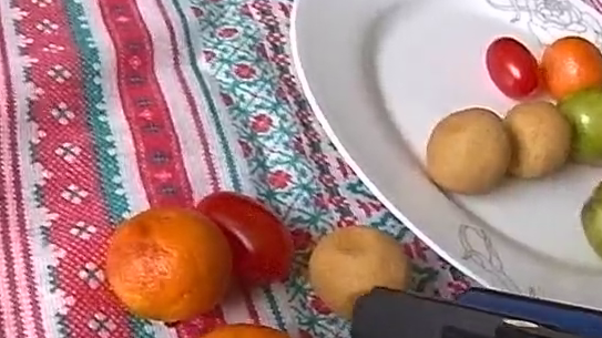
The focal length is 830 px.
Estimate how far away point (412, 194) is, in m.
0.25
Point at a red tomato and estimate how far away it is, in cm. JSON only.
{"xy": [252, 227], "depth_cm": 22.2}
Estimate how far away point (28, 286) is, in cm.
21.3
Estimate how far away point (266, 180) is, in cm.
25.7
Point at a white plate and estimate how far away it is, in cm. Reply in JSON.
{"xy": [394, 22], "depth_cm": 31.9}
